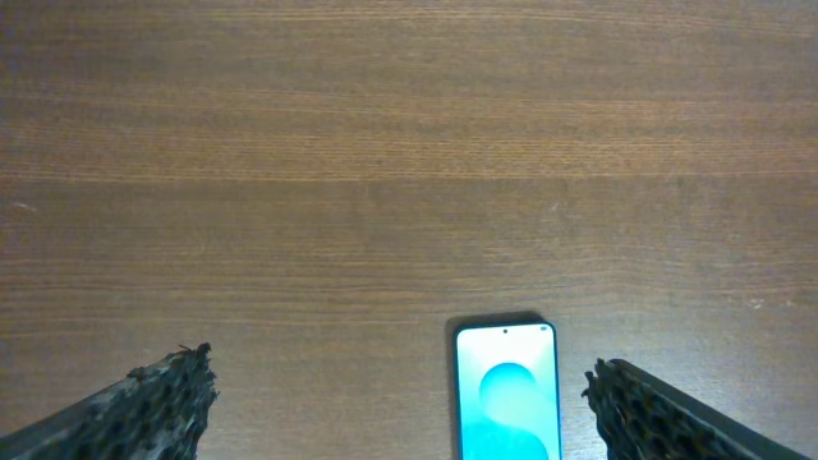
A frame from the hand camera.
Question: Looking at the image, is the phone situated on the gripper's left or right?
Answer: right

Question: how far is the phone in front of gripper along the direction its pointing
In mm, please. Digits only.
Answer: 149

